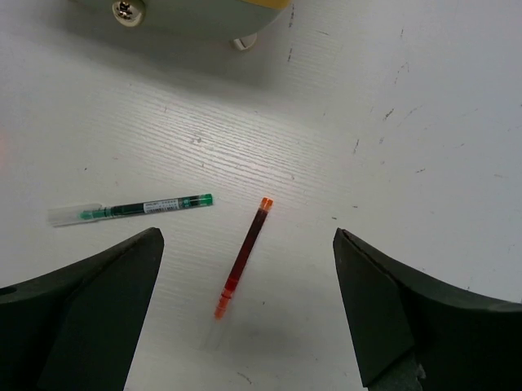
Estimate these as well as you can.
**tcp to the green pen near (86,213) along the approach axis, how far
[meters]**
Close to 0.083 m.

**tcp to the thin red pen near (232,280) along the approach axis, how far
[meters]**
Close to 0.039 m.

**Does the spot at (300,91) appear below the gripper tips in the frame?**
No.

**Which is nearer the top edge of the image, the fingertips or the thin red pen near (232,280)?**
The fingertips are closer to the top edge than the thin red pen near (232,280).

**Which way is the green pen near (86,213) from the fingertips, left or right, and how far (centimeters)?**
Just about 14.7 cm to the left.

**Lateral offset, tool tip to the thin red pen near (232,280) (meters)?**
About 0.019 m to the left, I think.

